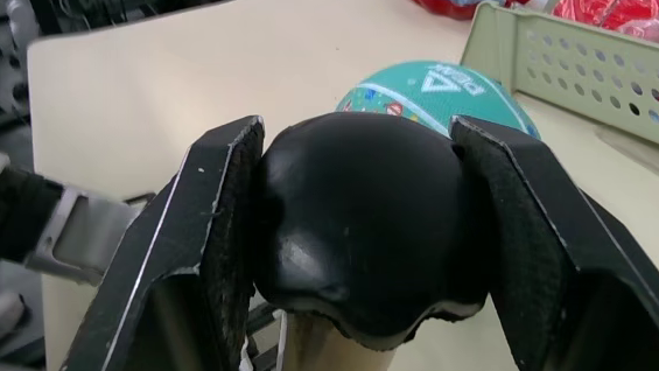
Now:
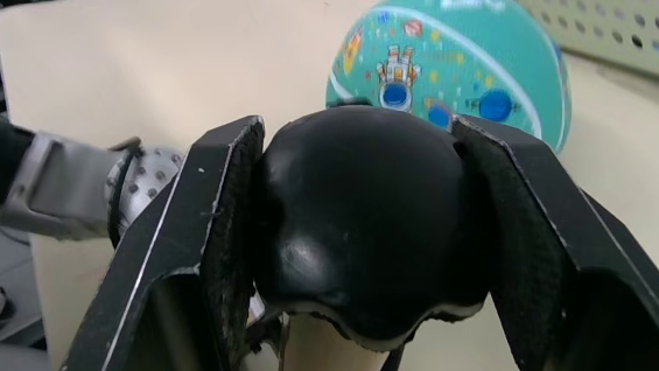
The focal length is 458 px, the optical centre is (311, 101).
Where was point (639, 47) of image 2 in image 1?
[637, 114]
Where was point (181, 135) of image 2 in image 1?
hidden
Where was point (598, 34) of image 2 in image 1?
[597, 98]
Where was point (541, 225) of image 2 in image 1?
on the gripper
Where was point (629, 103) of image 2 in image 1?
[626, 167]
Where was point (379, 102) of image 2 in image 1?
hidden
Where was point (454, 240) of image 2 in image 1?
on the gripper
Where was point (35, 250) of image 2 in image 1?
[49, 283]
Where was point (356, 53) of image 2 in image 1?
hidden
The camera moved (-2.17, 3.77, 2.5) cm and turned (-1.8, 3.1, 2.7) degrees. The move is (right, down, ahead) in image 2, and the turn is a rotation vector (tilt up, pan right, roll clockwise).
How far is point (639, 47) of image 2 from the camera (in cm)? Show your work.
Match in image 1: (637, 114)
Lens distortion: too large to triangulate
Depth ~ 44.1 cm
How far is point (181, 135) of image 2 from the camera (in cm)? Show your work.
Match in image 1: hidden, so can't triangulate
Depth ~ 44.0 cm
